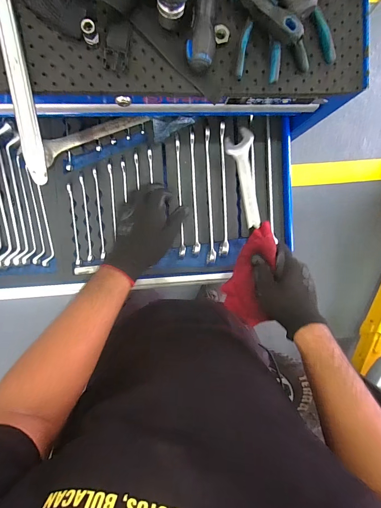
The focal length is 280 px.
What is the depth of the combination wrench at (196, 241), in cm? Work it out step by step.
Edge pixels: (192, 129), (196, 255)
Physical size across the line of sight ≈ 23.7 cm
Size in the image = sqrt((196 - 192)^2 + (255 - 129)^2) = 126 px
Depth = focal length * physical size / size in the image = 280 * 23.7 / 126 = 52.7 cm
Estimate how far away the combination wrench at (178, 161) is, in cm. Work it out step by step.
Edge pixels: (178, 134), (182, 258)
Physical size across the line of sight ≈ 23.5 cm
Size in the image = sqrt((182 - 178)^2 + (258 - 134)^2) = 124 px
Depth = focal length * physical size / size in the image = 280 * 23.5 / 124 = 53.1 cm
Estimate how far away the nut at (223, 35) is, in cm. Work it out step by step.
Edge pixels: (221, 23), (221, 45)
Physical size across the line of sight ≈ 2.7 cm
Size in the image = 45 - 23 = 22 px
Depth = focal length * physical size / size in the image = 280 * 2.7 / 22 = 34.4 cm
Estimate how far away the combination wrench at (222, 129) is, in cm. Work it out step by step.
Edge pixels: (224, 122), (224, 256)
Physical size across the line of sight ≈ 25.7 cm
Size in the image = 256 - 122 = 134 px
Depth = focal length * physical size / size in the image = 280 * 25.7 / 134 = 53.7 cm
